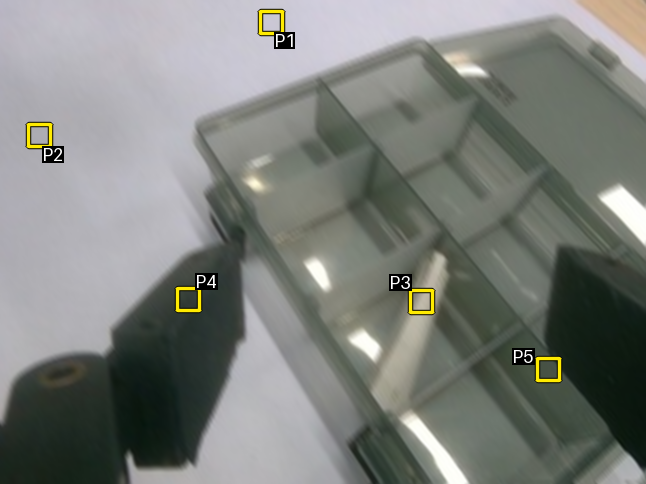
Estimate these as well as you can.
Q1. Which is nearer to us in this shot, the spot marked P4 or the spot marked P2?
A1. That's the spot marked P4.

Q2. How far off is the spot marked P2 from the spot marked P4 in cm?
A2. Close to 22.1 cm.

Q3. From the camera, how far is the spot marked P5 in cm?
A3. I'd say 17.0 cm.

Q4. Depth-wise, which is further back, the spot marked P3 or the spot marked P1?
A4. I think the spot marked P1.

